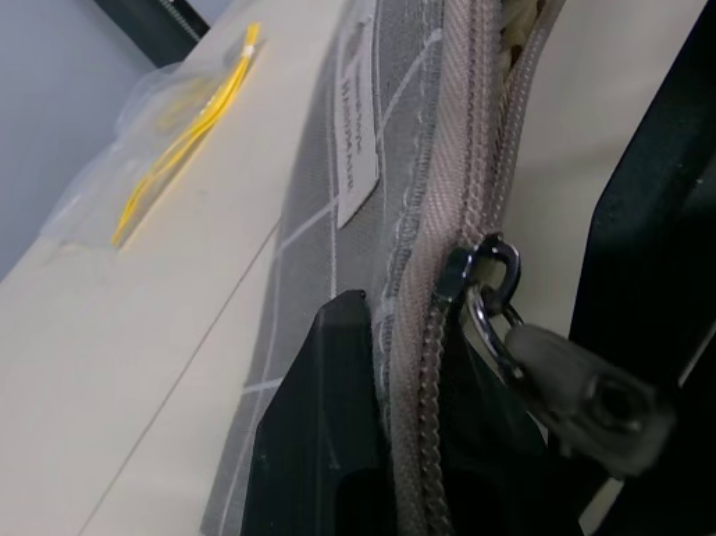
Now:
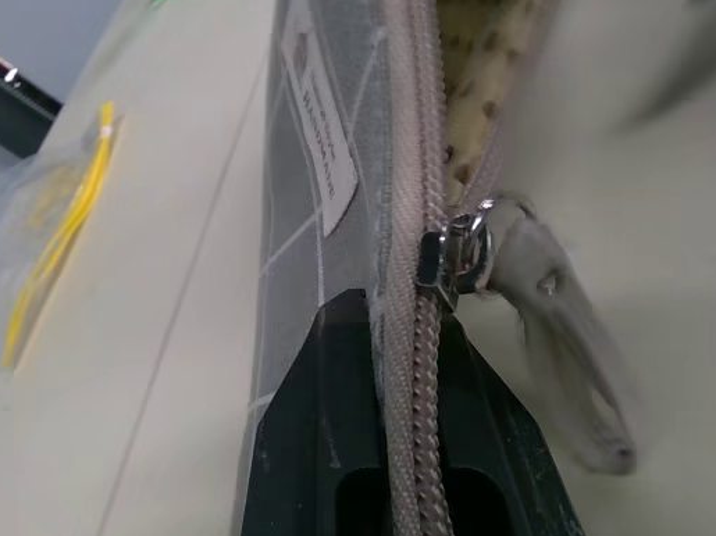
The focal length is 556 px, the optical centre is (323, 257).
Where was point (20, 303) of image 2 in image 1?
[137, 192]
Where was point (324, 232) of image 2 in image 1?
moved
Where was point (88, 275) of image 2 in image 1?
[203, 178]
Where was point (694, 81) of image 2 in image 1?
out of view
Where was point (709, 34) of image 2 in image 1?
out of view
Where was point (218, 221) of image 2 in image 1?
hidden
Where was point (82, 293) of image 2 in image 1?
[195, 193]
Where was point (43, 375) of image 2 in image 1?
[145, 258]
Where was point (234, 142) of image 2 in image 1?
hidden
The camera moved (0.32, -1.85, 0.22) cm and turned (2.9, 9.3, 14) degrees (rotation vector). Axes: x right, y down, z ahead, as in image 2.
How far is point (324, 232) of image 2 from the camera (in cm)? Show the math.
Match in image 1: it moved, so can't triangulate
Depth: about 12.1 cm
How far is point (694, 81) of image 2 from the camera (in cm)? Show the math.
Match in image 1: out of view, so can't triangulate
Depth: about 13.2 cm
